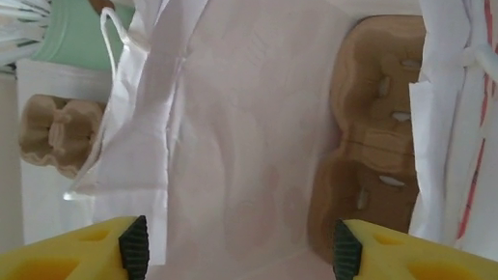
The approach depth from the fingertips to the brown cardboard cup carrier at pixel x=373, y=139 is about 21.3 centimetres.
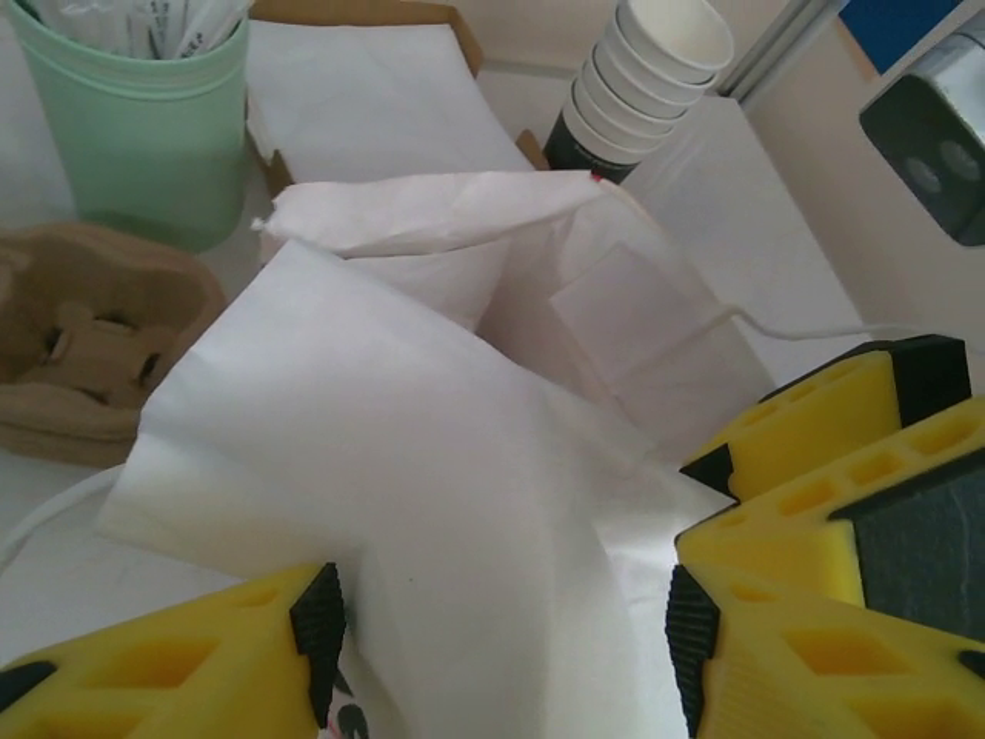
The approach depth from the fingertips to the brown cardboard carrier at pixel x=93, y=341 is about 21.7 centimetres.
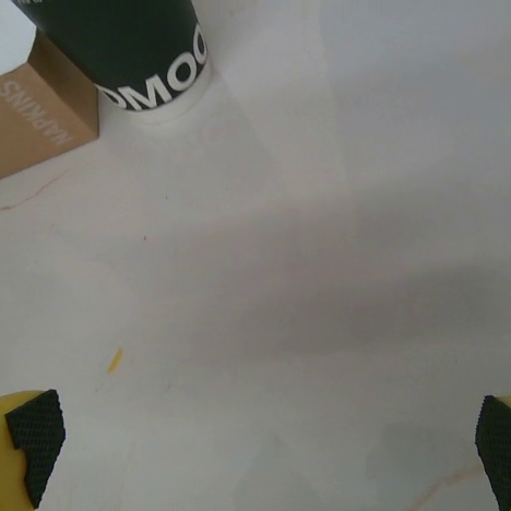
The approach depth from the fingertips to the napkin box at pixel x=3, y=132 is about 18.0 centimetres.
